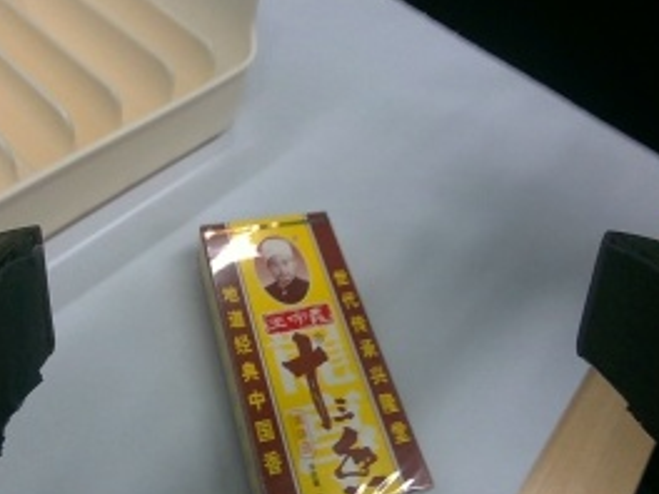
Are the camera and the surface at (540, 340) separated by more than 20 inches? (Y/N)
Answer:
N
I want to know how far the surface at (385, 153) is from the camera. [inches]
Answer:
Somewhere near 12.5 inches.
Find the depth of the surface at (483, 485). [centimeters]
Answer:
Depth: 22.1 centimeters.
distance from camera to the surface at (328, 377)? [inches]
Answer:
Maybe 8.0 inches.
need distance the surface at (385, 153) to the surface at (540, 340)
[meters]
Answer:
Roughly 0.128 meters in a straight line.
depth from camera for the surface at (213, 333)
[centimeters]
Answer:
Roughly 22.7 centimeters from the viewpoint.
